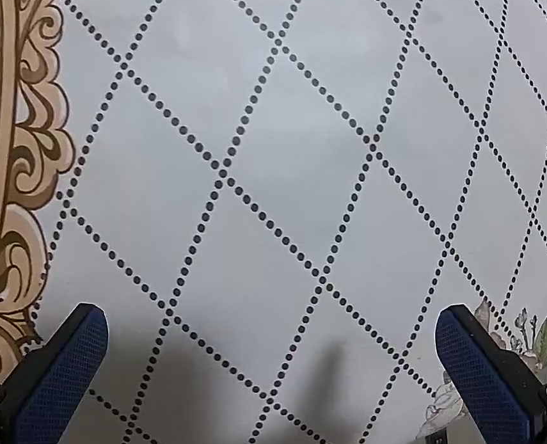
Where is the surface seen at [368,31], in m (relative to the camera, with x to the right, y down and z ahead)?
(0.047, -0.092, 0.171)

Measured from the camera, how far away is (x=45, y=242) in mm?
151

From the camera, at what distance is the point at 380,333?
0.184 meters

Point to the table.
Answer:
(306, 79)

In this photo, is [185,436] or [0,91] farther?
[185,436]

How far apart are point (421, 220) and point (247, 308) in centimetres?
9.3

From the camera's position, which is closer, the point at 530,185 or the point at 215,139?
the point at 215,139

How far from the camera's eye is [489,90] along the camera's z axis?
0.614ft

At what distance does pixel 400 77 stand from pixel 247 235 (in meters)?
0.106

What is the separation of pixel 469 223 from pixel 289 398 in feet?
0.417

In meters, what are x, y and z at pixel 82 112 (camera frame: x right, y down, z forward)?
(-0.082, -0.045, 0.150)

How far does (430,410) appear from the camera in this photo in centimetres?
19.5

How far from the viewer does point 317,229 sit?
17.3 cm

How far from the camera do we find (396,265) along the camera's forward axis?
0.182m

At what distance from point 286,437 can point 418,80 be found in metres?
0.190

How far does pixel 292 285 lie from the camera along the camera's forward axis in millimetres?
173

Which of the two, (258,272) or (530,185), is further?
(530,185)

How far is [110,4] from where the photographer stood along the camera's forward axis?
0.484ft
